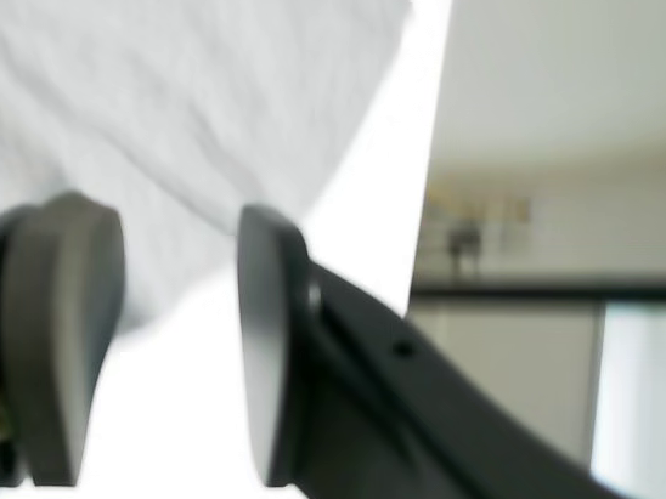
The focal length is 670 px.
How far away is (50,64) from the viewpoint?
0.209 meters

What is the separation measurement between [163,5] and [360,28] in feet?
0.403

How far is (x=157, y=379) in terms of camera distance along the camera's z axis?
23.3cm

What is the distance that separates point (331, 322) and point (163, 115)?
0.590 feet

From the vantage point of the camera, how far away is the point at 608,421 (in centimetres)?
214.0

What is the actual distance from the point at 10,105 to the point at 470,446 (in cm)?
18.4

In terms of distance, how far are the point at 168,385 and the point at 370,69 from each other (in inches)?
7.70

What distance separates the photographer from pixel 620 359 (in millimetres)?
2180

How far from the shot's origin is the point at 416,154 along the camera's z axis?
38.1cm

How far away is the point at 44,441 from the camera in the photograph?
3.20 inches

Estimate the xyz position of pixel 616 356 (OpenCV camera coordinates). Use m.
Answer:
(0.784, 0.316, 2.176)

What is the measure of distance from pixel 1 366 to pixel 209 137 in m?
0.193

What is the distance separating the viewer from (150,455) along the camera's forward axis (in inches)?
8.95

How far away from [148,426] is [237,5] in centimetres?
17.6

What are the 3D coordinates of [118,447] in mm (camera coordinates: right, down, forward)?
(-74, 69, 217)

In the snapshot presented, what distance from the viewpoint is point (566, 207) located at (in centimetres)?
203.5

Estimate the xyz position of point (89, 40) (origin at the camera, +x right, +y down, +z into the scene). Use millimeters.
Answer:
(-84, -73, 222)

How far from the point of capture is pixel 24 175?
0.648ft
